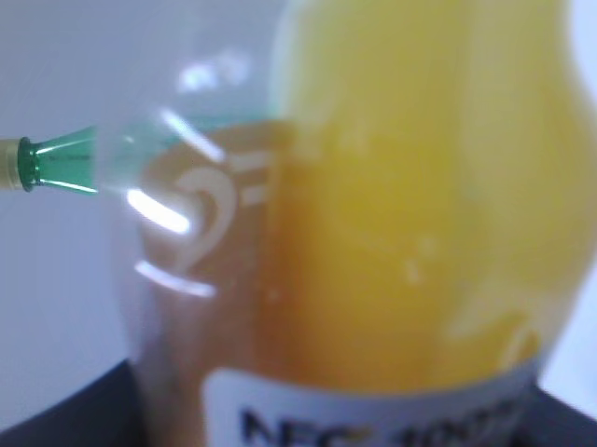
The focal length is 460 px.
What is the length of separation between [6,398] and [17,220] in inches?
7.08

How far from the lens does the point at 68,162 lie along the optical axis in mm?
271

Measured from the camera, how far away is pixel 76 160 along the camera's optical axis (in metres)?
0.273

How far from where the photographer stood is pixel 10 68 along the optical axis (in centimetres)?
37.5

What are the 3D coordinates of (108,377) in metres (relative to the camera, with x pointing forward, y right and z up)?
(0.081, -0.034, -0.029)

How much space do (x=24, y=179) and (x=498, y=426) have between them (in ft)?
0.873

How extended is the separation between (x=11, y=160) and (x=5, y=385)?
0.308 meters

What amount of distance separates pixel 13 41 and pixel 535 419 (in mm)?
435

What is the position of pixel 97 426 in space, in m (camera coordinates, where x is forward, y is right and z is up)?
(0.065, -0.029, -0.031)

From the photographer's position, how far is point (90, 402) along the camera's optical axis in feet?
0.239

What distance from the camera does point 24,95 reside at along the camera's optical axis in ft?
1.245

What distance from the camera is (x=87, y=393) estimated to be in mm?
76

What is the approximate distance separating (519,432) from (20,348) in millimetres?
491

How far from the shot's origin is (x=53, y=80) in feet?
1.238

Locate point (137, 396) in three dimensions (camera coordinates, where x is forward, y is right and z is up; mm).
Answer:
(75, -26, -30)

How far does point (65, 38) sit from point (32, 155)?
16.0 cm

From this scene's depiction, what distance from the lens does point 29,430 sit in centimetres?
6.4

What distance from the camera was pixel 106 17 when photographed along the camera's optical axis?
0.366m
